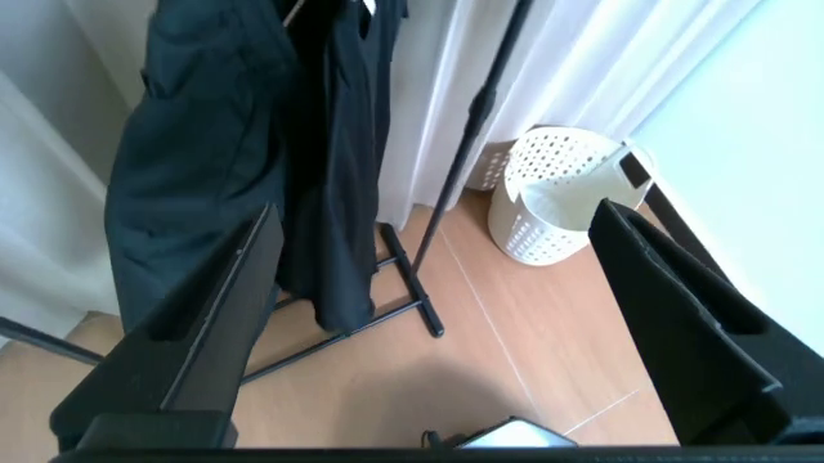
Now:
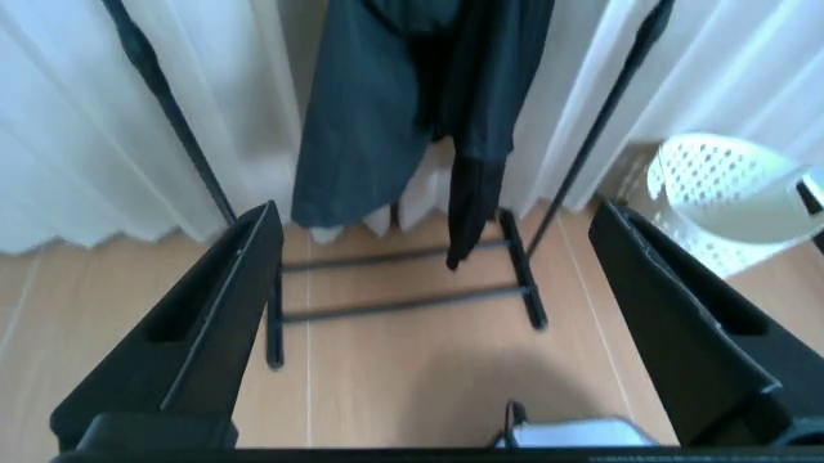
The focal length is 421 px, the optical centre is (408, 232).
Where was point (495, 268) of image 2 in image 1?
[387, 286]
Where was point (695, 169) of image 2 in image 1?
[543, 154]
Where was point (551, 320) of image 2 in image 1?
[446, 325]
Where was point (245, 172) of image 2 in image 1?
[78, 278]
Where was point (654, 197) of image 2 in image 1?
[513, 197]
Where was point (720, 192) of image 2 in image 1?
[565, 170]
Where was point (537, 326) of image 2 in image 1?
[435, 333]
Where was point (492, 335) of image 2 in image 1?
[397, 354]
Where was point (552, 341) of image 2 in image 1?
[452, 345]
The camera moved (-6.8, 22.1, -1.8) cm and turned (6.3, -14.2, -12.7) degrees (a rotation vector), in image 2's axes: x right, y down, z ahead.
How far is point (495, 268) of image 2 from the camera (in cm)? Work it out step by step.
In image 1: (387, 286)
Lens distortion: small
Without the rotation = (387, 286) rotated by (-6.3, 14.2, 12.7) degrees = (475, 341)
Shift in y = 341 − 268 = 73 px
Pixels from centre = 341 − 232 = 109 px
Depth = (focal length × move down − pixels from centre × move ahead) ÷ shift = (421 × 22.1 − 109 × (-1.8)) ÷ 73 = (9304.1 − (-196.2)) ÷ 73 = 9500.3 ÷ 73 = 130.1 cm
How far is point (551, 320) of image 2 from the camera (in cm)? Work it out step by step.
In image 1: (446, 325)
Lens distortion: small
Without the rotation = (446, 325) rotated by (-6.3, 14.2, 12.7) degrees = (529, 400)
Shift in y = 400 − 320 = 80 px
Pixels from centre = 400 − 232 = 168 px
Depth = (focal length × move down − pixels from centre × move ahead) ÷ shift = (421 × 22.1 − 168 × (-1.8)) ÷ 80 = (9304.1 − (-302.4)) ÷ 80 = 9606.5 ÷ 80 = 120.1 cm
